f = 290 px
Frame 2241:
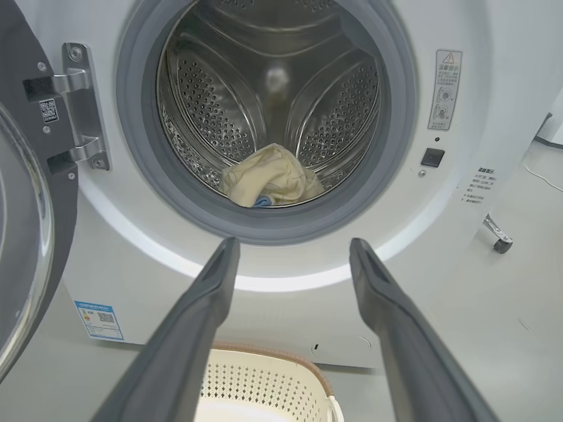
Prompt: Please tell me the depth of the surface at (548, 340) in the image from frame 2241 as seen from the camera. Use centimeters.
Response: Roughly 72.2 cm from the viewpoint.

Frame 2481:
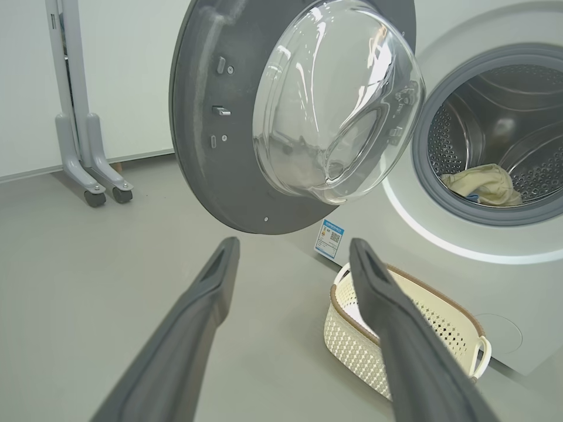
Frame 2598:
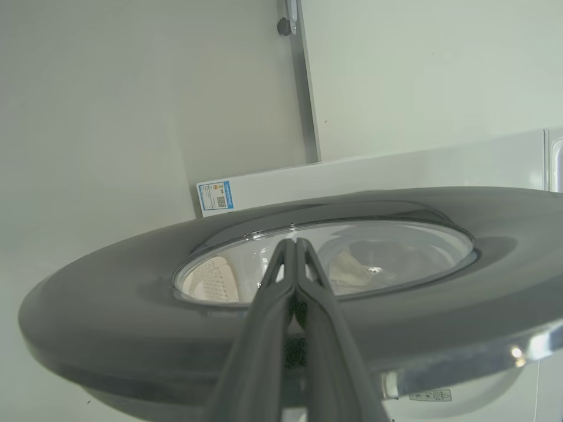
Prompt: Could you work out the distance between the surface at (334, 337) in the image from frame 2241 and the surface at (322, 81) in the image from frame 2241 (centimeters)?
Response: Estimated: 52.9 cm.

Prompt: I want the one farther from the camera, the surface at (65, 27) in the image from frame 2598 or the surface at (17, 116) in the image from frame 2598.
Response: The surface at (65, 27) in the image from frame 2598 is further away.

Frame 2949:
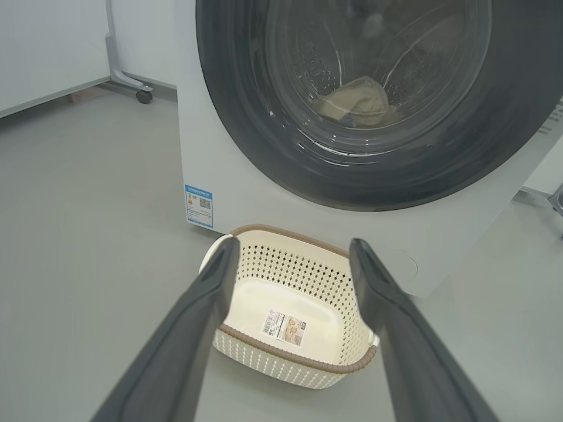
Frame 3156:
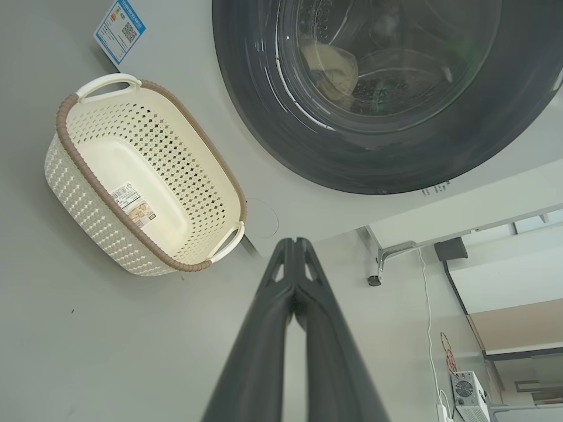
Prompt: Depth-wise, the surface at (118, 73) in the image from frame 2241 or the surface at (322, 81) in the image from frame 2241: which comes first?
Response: The surface at (118, 73) in the image from frame 2241.

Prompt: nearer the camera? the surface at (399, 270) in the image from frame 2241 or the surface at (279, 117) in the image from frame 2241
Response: Looks like the surface at (399, 270) in the image from frame 2241.

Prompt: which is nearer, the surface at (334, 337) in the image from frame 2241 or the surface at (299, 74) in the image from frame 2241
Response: The nearer one is the surface at (334, 337) in the image from frame 2241.

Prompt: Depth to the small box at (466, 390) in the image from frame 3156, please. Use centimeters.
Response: Around 201.8 cm.

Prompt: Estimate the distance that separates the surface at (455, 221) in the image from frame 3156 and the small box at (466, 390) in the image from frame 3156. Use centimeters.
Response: The distance is about 166.3 cm.

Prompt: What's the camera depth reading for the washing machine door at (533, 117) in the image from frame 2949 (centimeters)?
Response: It's about 34.5 cm away.

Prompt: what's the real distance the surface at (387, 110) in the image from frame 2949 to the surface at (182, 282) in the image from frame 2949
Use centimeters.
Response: ~54.6 cm

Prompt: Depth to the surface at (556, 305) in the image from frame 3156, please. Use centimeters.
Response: Roughly 332.8 cm from the viewpoint.

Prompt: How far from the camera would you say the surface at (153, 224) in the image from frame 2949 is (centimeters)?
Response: The depth is 74.6 cm.

